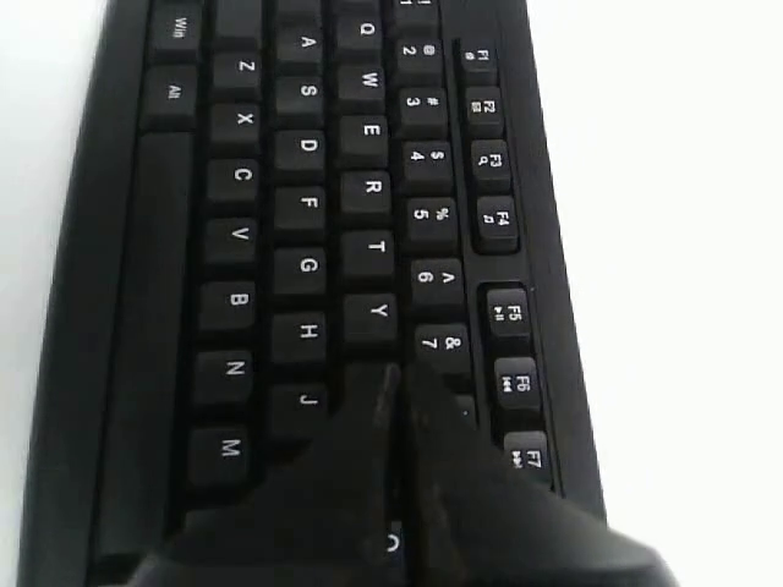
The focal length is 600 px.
Prompt: From the keyboard located at (311, 198), how far is the key located at (169, 86)? In metres, please.
Response: 0.058 m.

Prompt: What width must the gripper clear to close on the key located at (169, 86)? In metres, please.
Response: 0.016 m.

Prompt: Can you tell how far the key located at (169, 86) is from the camera? In metres, please.
Response: 0.184 m.

